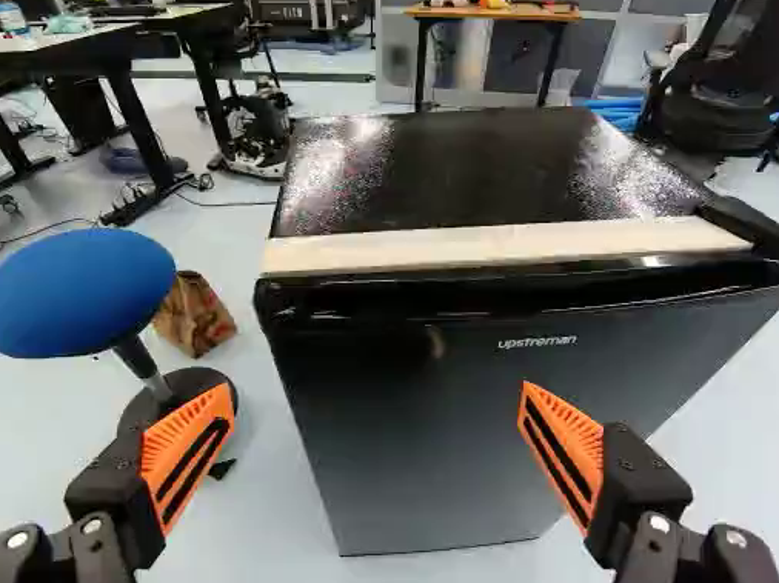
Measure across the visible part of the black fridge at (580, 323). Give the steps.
True span ≈ 44.3 cm
Opposite edges: (269, 340), (772, 314)
Span in pixels = √((772 − 269)² + (340 − 314)²) = 504 px
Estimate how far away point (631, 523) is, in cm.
10.7
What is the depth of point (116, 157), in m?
2.318
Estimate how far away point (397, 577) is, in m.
0.778
